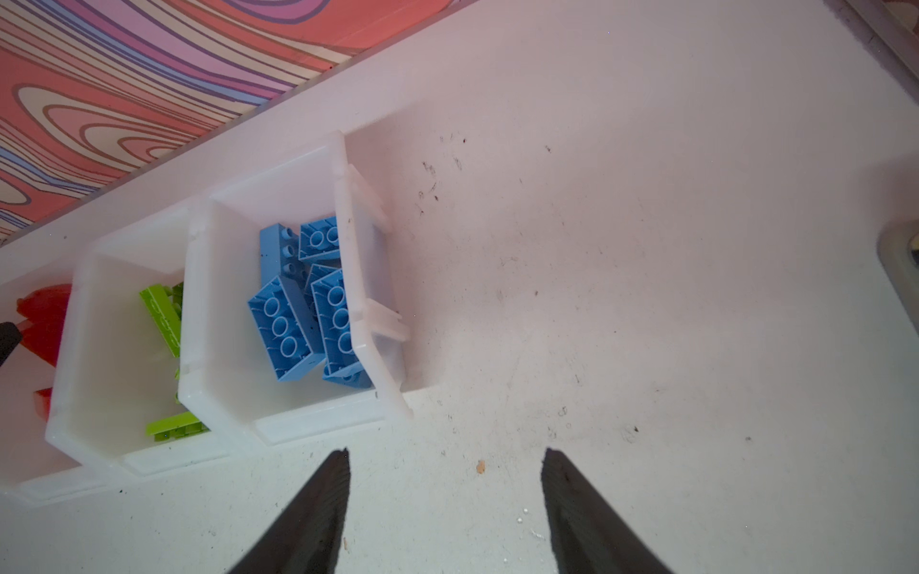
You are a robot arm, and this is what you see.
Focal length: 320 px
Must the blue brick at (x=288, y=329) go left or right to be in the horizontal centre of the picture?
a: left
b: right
b
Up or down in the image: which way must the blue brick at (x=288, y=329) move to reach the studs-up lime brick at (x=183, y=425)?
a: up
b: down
b
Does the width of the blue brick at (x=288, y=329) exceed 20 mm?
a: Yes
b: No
a
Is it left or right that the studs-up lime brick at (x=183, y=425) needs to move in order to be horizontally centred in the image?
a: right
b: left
a
